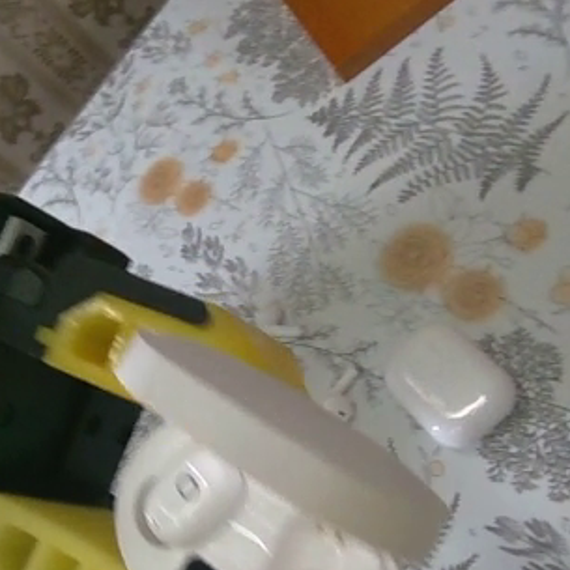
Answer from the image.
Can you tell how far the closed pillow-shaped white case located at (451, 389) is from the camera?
Its depth is about 13.2 in.
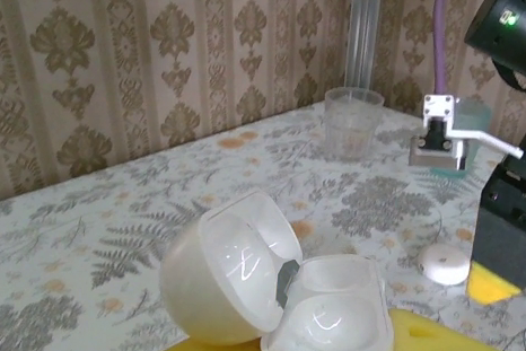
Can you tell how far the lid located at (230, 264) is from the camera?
Its depth is about 2.6 in.
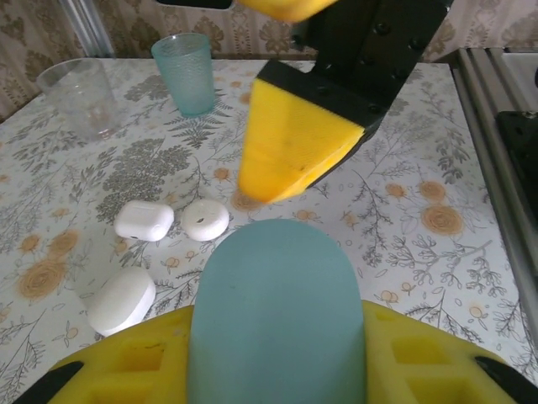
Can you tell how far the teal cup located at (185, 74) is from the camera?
Its depth is about 17.2 in.
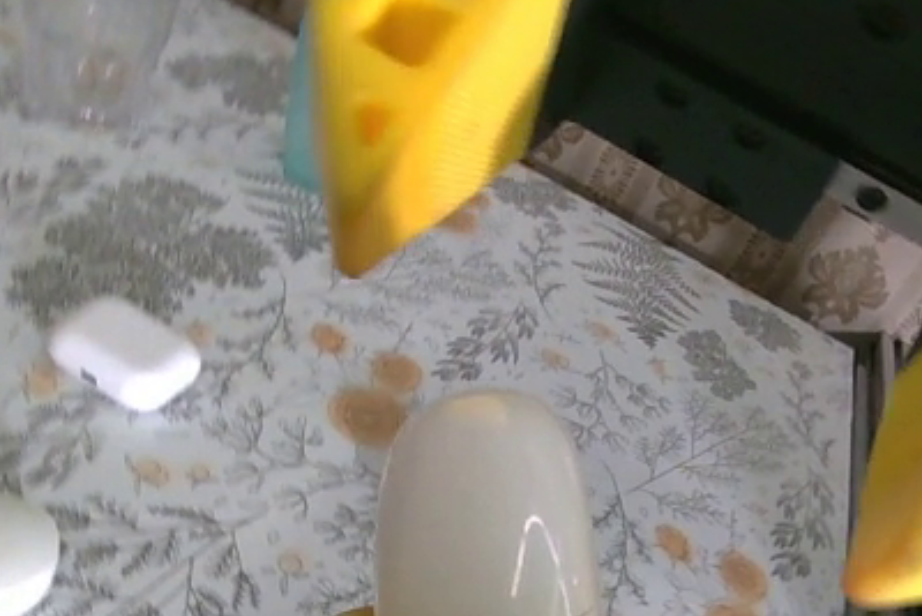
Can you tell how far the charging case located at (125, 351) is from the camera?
Its depth is about 14.7 in.
